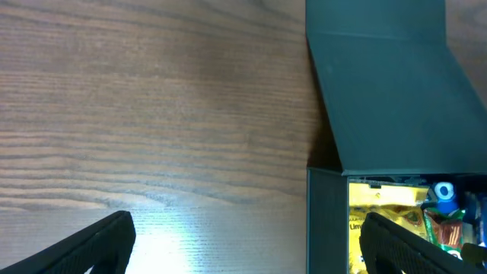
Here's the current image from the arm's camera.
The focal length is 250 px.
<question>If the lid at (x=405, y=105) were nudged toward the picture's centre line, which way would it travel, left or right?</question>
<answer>Left</answer>
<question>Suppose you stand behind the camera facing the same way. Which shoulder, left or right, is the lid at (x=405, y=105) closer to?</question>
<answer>Right</answer>
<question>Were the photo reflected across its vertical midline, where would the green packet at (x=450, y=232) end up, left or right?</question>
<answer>Left</answer>
